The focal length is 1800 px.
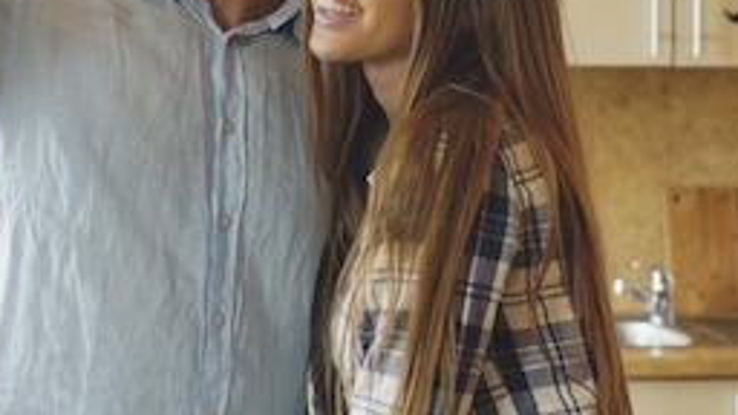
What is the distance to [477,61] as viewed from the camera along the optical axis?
5.43ft

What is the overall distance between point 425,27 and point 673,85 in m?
2.37

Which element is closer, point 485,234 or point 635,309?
point 485,234

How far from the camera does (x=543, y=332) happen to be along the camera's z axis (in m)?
1.59

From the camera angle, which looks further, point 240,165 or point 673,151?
point 673,151

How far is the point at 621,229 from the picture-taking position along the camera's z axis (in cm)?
393

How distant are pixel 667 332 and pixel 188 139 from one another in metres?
2.17

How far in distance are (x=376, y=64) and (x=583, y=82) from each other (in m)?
2.26

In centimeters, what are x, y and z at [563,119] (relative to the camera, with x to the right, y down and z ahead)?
(18, -8, 167)

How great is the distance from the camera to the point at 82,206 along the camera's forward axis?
5.24 feet

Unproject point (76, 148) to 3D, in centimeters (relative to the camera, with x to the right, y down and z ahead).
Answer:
(-26, -5, 160)

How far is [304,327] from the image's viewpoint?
1.66 meters

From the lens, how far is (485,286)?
1.55 meters

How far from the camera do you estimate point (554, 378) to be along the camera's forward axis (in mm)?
1583

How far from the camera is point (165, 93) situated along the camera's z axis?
164cm

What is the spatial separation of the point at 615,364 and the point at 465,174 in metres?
0.24

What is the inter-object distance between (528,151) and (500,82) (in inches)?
2.8

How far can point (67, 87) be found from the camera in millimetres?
1614

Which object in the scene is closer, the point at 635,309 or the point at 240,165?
the point at 240,165

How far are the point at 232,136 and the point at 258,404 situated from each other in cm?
24

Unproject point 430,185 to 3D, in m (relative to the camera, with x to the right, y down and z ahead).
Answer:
(0.05, -0.02, 1.54)
